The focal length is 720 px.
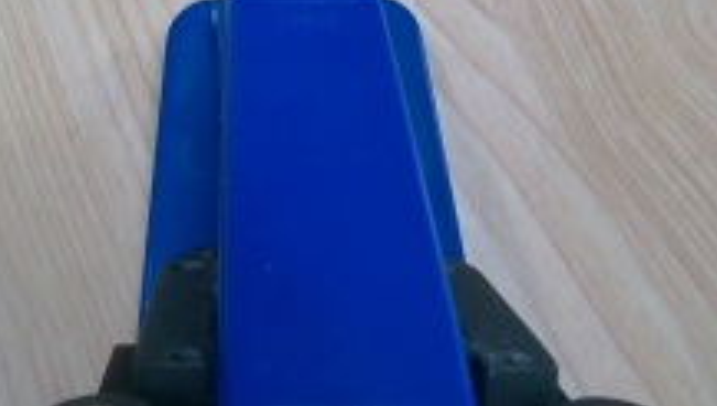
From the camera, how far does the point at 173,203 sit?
11.3 cm

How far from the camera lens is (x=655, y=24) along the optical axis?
6.31 inches

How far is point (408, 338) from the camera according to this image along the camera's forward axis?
0.076 meters

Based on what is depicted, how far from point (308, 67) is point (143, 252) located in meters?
0.048

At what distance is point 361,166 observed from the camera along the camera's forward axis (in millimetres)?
91

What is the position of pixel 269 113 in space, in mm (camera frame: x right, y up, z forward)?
(-12, 12, 96)

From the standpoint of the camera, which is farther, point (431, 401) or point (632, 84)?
point (632, 84)

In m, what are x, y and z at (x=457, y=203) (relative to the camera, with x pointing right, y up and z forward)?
(0.018, 0.000, 0.138)

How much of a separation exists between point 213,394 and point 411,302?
0.077 feet

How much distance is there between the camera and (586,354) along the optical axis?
127 millimetres

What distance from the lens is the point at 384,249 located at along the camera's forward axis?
83mm

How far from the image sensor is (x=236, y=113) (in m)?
0.096

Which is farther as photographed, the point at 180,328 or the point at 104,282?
the point at 104,282

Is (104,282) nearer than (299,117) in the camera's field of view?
No

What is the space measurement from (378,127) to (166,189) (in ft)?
0.131

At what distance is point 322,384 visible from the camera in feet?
0.234
